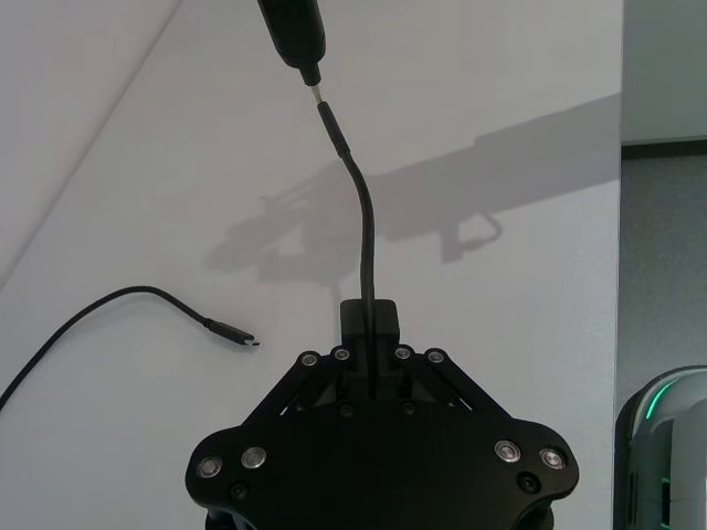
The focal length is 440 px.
Measure the straight-line distance from point <206, 477> to point <423, 334>. (in centimetres) Answer: approximately 17.1 centimetres
What depth does the camera see point <221, 130> at, in centimetres? Answer: approximately 40.6 centimetres
Which is closest to the camera between point <239, 250> and point <20, 23>? Answer: point <239, 250>
From this vantage point, how far off is point <206, 477>, in centimetres? Answer: approximately 9.5 centimetres
Point <423, 334> is further than point <256, 466> by how much, in centimetres? Answer: approximately 15.3 centimetres
For this image, is point <379, 276> less than 68 centimetres away from the camera? Write 1 for yes and 0 for no. Answer: 1
Please determine how far apart point <379, 276> and point <221, 130> are. (in centimetres) Answer: approximately 23.3 centimetres
Q: distance between point <20, 23> and point <239, 250>, in centimetres? Answer: approximately 33.9 centimetres
